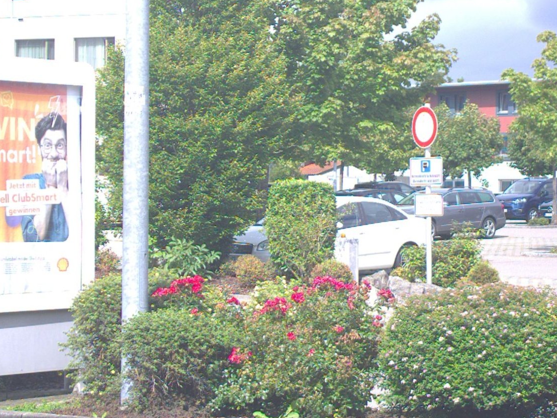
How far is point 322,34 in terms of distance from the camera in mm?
29293

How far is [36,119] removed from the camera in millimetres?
13501

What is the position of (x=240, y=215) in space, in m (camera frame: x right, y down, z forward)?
(-0.60, 0.11, 26.85)

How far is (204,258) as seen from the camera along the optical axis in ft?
87.0

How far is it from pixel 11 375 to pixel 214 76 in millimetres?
13372

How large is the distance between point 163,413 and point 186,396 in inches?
8.6

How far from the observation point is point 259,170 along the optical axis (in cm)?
2655

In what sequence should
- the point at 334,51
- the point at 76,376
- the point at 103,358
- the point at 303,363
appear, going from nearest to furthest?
the point at 303,363
the point at 103,358
the point at 76,376
the point at 334,51

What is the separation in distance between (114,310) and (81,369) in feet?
4.17

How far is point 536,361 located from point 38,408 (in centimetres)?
400

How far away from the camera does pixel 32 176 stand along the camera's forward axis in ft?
44.1

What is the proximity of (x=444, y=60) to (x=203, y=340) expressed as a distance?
795 inches

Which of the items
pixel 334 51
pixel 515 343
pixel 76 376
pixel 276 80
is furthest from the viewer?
pixel 334 51

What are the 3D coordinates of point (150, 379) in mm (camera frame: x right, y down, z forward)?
(-869, 1154, 11671)

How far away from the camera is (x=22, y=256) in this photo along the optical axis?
1336 centimetres

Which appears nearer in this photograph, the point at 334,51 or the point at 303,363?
the point at 303,363

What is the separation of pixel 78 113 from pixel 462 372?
15.8 ft

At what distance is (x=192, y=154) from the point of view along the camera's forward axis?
89.7ft

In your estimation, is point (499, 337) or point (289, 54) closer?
point (499, 337)

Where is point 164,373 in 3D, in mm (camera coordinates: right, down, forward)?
(-772, 1106, 11539)

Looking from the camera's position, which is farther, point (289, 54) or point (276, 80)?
point (289, 54)

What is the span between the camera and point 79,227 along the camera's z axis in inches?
543

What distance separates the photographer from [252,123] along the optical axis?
26.6 metres
